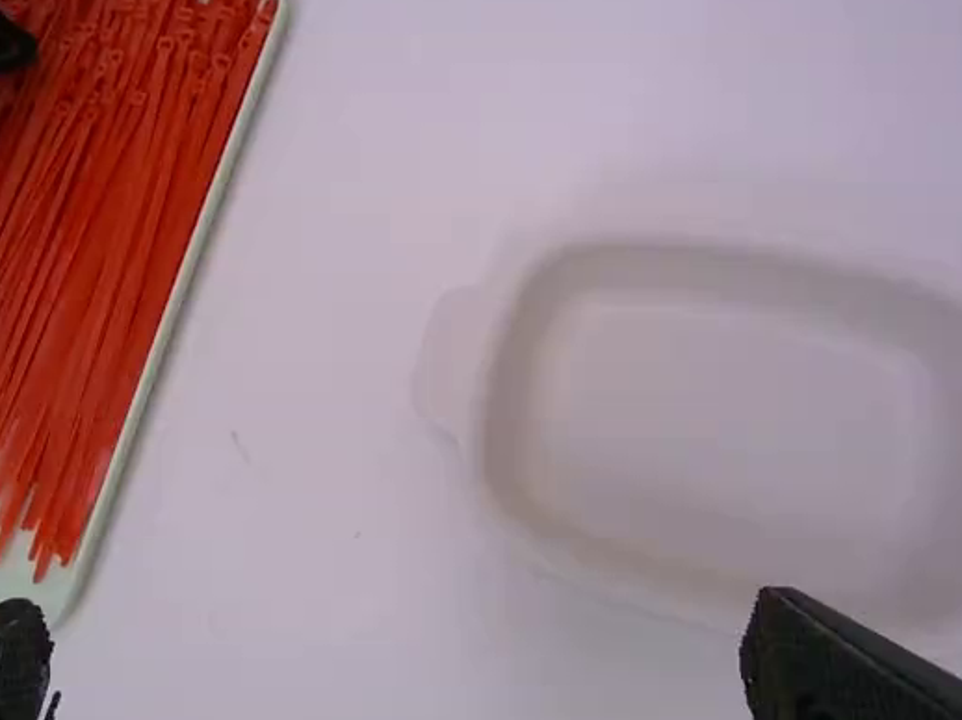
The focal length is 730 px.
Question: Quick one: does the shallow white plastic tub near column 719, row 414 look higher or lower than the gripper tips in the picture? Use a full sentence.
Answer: The shallow white plastic tub near column 719, row 414 is higher in the picture.

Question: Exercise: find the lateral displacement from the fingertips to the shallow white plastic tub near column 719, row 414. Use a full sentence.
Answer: The lateral move that lines the hand up with the shallow white plastic tub near column 719, row 414 is 13.3 cm to the right.

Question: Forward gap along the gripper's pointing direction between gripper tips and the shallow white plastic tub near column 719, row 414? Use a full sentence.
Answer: Moving straight along its axis, the tool tip reaches the level of the shallow white plastic tub near column 719, row 414 after 19.2 cm.

